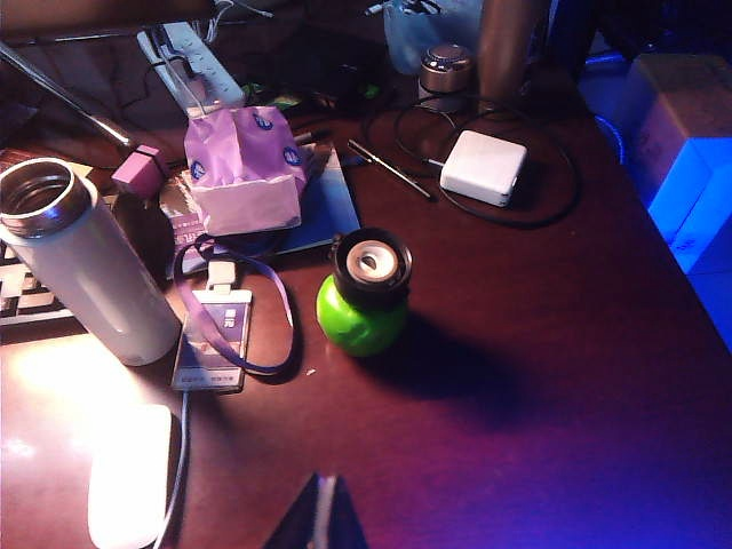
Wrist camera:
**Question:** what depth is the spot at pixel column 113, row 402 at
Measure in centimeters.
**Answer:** 46.1

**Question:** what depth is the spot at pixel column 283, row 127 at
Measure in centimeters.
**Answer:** 57.0

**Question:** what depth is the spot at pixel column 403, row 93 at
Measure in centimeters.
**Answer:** 71.3

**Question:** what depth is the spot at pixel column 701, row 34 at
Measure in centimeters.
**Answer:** 102.0

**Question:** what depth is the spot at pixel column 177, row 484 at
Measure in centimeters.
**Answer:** 41.3

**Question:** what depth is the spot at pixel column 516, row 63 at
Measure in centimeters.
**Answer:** 60.8

